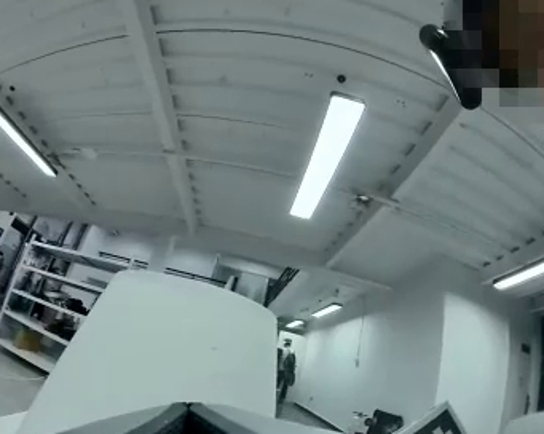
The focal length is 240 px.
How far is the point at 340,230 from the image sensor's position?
324.1 centimetres

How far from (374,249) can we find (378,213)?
0.962 m

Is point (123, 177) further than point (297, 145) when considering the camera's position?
Yes

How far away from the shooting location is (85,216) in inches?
137.49

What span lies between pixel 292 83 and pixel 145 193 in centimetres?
246.7

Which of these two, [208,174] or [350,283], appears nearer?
[208,174]

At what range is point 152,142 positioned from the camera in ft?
7.936

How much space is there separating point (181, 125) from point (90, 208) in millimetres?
2703

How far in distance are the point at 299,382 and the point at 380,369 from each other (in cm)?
217.2

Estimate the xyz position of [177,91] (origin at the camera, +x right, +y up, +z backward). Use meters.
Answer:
(-0.706, 1.095, -1.928)

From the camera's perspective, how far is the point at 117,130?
2258 mm

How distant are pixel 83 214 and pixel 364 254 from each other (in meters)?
4.621

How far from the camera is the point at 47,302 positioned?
2196 mm

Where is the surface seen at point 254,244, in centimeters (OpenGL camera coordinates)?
(-25.5, -41.5, -371.4)

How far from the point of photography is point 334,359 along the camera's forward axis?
448.3 cm

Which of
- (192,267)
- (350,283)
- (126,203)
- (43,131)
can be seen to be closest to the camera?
(43,131)

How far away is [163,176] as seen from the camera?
113.56 inches

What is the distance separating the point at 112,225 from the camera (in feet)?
11.403

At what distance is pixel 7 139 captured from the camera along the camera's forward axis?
2151mm

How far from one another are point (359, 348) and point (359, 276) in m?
1.310

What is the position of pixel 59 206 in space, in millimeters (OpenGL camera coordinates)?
(-3876, 460, -3471)

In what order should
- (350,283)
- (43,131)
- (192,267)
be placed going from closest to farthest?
(43,131)
(350,283)
(192,267)

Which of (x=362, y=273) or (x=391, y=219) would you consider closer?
(x=391, y=219)
